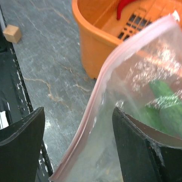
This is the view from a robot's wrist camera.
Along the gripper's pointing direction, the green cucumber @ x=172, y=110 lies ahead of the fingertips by 2.8 cm.
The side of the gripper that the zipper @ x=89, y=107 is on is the right.
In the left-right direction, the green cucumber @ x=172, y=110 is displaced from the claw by 11.5 cm right.
